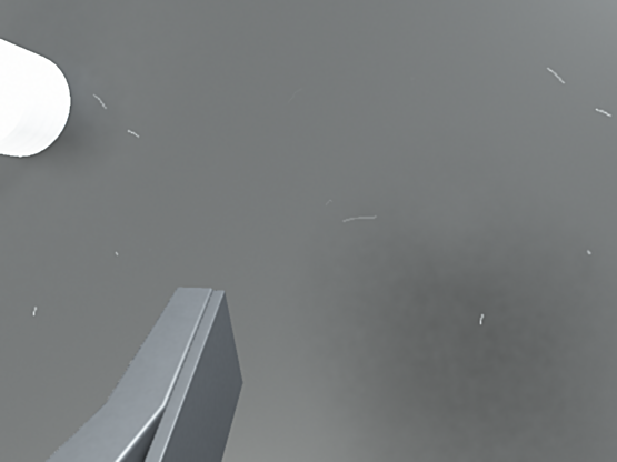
remaining TCP advance to the cylinder at (29,101)? Measure in mm. Roughly 110 millimetres
how far r the fingers from point (554,455)
Measure in mm. Roughly 114 millimetres
Sideways, where's the cylinder at (29,101) compared to the fingertips? Measure in mm. 139 millimetres to the left
